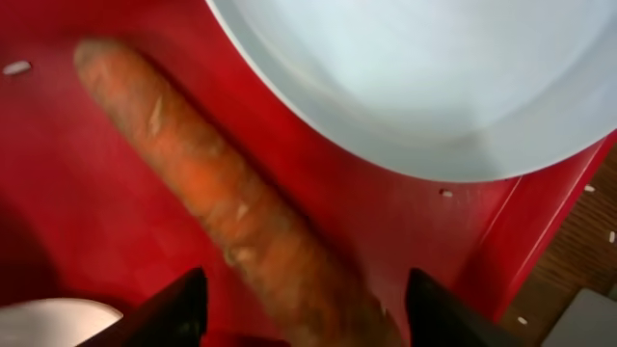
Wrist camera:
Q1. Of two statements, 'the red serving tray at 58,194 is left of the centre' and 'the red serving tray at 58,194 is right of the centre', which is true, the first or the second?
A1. the first

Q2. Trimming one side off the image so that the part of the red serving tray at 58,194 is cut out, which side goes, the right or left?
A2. left

